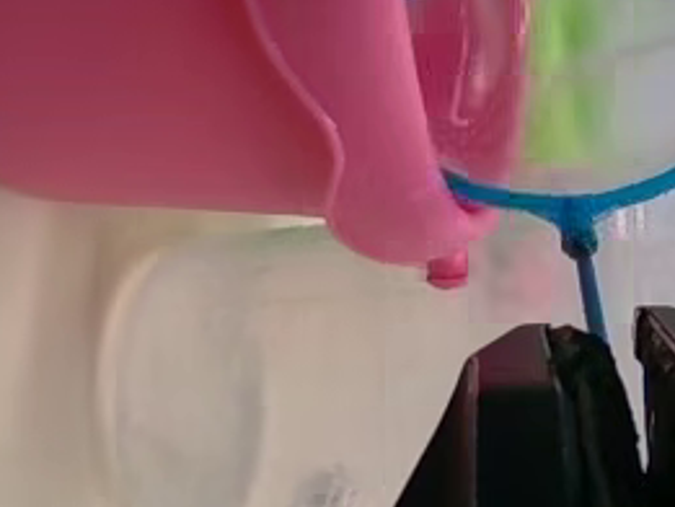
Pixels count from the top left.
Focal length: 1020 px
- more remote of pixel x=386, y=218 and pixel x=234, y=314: pixel x=234, y=314
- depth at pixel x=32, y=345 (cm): 18.2
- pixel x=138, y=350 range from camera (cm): 20.3
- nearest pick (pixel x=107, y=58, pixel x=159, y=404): pixel x=107, y=58
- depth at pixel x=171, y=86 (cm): 13.2
